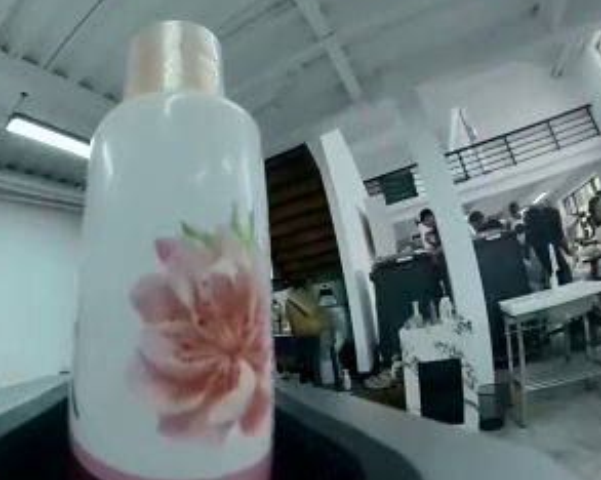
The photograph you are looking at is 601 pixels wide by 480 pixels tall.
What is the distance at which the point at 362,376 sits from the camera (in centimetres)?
273.2

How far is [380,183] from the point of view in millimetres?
8438

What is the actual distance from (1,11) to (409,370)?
3368 mm

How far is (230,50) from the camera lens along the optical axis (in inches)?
80.15

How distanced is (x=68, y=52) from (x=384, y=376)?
3.445 metres

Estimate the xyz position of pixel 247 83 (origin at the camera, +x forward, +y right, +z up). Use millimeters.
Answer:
(2205, -342, 1196)

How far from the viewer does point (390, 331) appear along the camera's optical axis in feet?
9.033

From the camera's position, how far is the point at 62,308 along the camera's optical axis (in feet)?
8.706

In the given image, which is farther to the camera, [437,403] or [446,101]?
[446,101]

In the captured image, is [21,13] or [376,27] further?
[376,27]

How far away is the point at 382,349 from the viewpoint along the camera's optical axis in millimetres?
2773

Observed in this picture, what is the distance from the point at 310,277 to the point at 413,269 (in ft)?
4.587

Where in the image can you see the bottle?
[173, 374]

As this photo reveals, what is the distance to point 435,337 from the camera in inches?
79.38

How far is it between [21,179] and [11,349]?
1.763 meters

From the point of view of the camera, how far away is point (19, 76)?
129.4 cm

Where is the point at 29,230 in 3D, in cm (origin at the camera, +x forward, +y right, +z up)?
(243.3, -283.5, 8.6)

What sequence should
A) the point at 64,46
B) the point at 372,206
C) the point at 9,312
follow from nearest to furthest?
the point at 64,46 < the point at 9,312 < the point at 372,206
